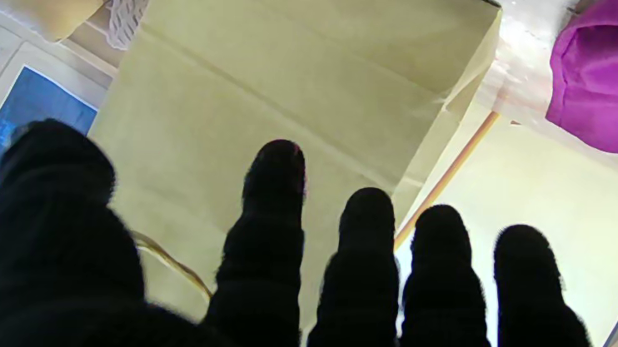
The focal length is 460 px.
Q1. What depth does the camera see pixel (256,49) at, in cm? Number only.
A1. 28.4

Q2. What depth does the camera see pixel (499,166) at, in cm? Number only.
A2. 63.5

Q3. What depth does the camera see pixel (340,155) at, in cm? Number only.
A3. 26.1

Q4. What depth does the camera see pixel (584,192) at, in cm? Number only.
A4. 59.2

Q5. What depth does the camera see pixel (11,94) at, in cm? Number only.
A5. 79.0

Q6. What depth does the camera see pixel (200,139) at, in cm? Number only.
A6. 29.6

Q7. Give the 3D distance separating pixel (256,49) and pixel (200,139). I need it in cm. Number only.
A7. 6.7

